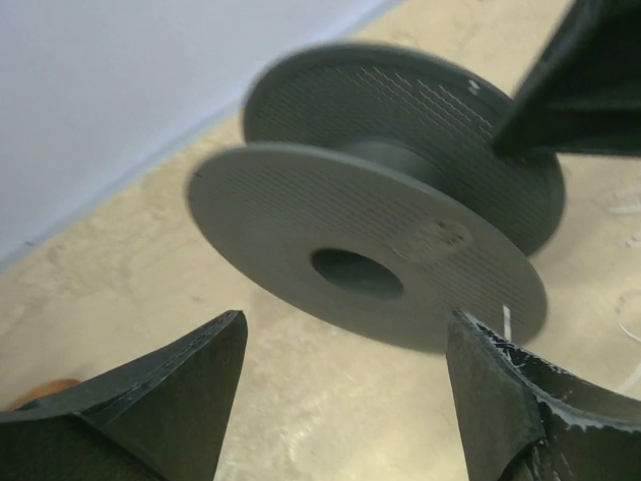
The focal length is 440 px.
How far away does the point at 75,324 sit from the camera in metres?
0.450

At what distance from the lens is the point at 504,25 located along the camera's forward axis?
0.428 m

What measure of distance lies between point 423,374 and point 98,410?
0.886 ft

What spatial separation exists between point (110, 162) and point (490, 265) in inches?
19.14

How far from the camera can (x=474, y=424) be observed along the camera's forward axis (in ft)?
0.346

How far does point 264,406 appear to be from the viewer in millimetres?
341

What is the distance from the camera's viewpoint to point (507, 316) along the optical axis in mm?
196

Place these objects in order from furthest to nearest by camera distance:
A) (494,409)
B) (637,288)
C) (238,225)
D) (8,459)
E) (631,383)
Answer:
(637,288) → (631,383) → (238,225) → (494,409) → (8,459)

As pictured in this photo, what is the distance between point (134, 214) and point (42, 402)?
0.444m

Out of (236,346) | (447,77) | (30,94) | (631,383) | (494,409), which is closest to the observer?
(494,409)

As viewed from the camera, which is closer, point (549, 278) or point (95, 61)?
point (549, 278)

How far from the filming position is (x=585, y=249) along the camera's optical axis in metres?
0.303

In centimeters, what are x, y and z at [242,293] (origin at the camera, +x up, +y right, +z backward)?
(-4.7, -6.8, -39.5)

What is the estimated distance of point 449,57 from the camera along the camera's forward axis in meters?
0.434

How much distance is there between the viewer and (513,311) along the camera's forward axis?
0.193 m

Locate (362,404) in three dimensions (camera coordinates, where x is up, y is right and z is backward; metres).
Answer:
(-0.119, 0.031, -0.314)

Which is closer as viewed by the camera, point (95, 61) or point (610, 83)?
point (610, 83)

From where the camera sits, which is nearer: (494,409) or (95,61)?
(494,409)

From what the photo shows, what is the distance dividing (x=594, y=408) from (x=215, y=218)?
191 millimetres

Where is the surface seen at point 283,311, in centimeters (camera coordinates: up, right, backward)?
(-6.0, -2.9, -37.2)

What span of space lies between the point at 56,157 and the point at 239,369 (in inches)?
18.32

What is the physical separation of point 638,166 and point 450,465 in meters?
0.265

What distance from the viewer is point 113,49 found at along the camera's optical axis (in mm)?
452
